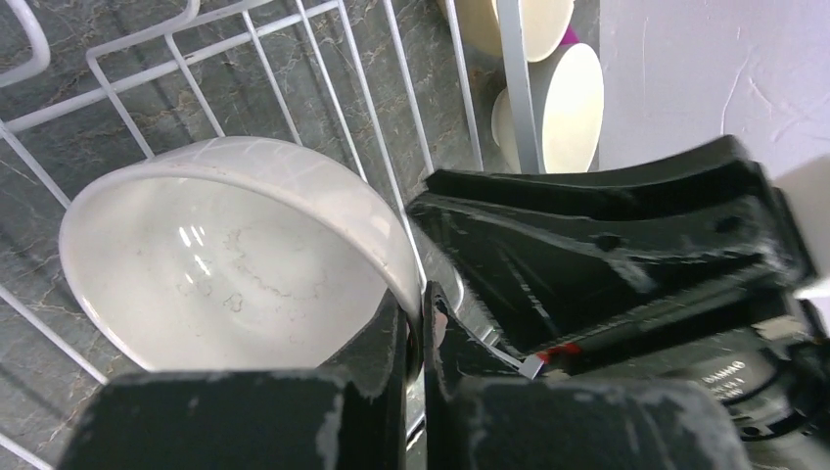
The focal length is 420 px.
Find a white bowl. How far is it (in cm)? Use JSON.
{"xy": [237, 254], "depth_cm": 16.3}
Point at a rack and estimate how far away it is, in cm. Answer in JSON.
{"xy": [188, 19], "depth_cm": 17.5}
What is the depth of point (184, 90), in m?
0.184
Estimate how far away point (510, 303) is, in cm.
17.9
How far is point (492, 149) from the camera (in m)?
0.378
